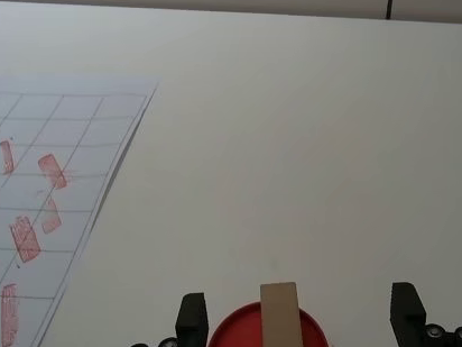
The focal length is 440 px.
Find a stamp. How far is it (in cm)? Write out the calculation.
Position in the image: (279, 337)
Opposite edges: (263, 338), (302, 336)
Size in pixels = sqrt((302 - 263)**2 + (338 - 336)**2) = 39 px
True size ~ 1.8 cm
Distance from the camera = focal length * true size / size in pixels = 440 * 1.8 / 39 = 20.3 cm
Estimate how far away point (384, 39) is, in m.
0.417
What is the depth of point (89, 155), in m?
0.341
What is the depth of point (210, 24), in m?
0.453
